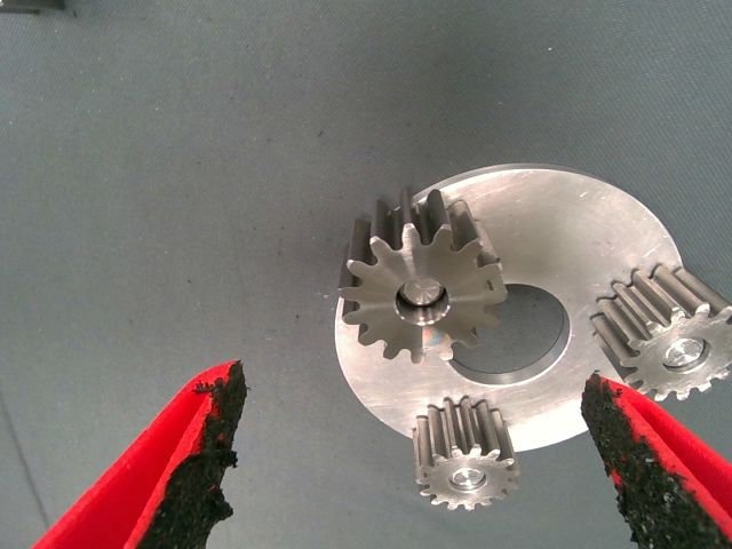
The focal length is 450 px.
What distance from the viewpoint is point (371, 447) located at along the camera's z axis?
0.741 ft

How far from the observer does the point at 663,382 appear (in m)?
0.15

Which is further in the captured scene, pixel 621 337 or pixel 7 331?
pixel 7 331

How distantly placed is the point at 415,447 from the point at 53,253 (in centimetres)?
16.8

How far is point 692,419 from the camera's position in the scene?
8.38 inches

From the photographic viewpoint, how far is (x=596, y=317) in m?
0.17

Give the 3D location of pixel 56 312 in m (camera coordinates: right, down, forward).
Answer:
(-0.135, 0.014, 0.188)

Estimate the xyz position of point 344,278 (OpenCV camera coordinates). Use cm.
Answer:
(-0.9, -0.1, 13.6)

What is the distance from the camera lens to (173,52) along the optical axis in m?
0.14

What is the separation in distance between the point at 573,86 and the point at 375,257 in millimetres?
84

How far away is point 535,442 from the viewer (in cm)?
20.9

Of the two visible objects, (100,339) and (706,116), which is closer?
(706,116)

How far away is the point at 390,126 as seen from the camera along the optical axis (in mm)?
148

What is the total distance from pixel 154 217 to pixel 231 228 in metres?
0.03

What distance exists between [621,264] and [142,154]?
0.17 m

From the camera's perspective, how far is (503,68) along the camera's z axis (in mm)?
139

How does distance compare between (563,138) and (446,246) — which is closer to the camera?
(446,246)
